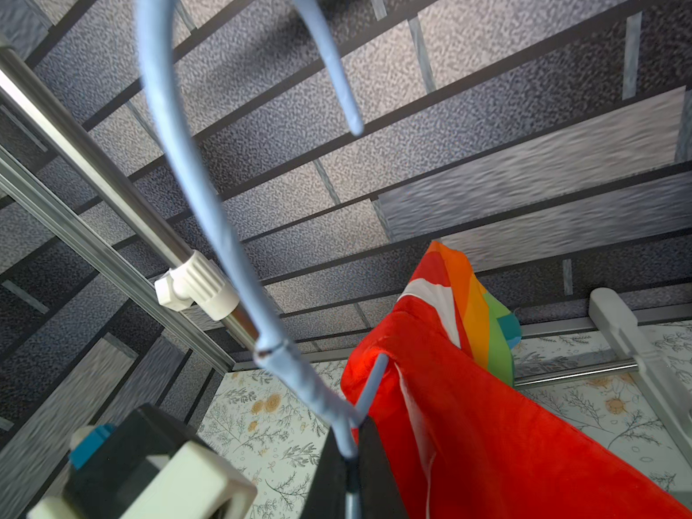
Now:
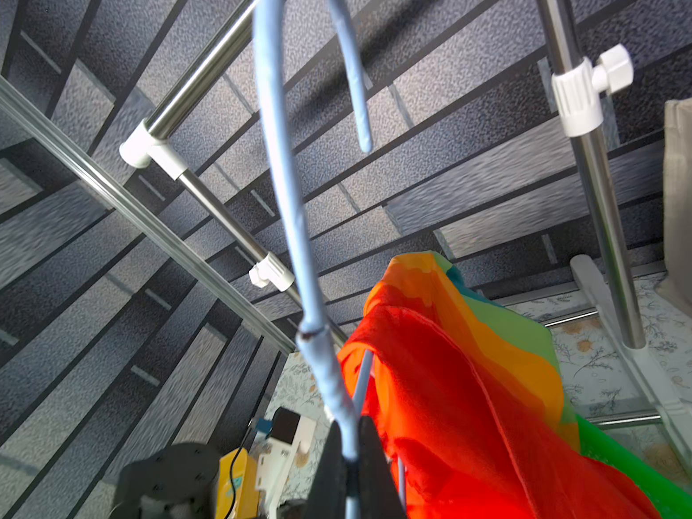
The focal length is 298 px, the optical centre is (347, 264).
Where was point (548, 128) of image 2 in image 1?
[612, 122]
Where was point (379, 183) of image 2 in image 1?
[372, 167]
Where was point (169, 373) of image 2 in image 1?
[35, 408]
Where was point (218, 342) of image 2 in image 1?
[124, 359]
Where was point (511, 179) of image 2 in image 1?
[545, 185]
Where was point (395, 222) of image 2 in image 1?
[385, 223]
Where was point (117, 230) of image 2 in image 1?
out of view
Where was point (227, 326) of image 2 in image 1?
[140, 337]
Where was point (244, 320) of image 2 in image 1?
[165, 329]
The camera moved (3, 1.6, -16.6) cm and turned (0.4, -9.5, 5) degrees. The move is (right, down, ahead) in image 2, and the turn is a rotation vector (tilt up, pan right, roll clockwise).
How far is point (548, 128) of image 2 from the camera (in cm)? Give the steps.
Same point in image 1: (612, 122)
Lens distortion: small, but non-square pixels can throw off triangulation
Estimated depth ≈ 44.9 cm
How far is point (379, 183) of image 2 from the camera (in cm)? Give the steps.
Same point in image 1: (372, 167)
Lens distortion: small
Without the rotation = (372, 167) rotated by (-0.4, 9.5, -5) degrees = (414, 163)
Parallax in x = 414 − 379 = 35 px
Pixels from centre = 414 − 347 = 67 px
Depth = (focal length × move right − pixels from centre × move ahead) / parallax = (298 × 3 − 67 × (-16.6)) / 35 = (894 − (-1112.2)) / 35 = 2006.2 / 35 = 57.3 cm
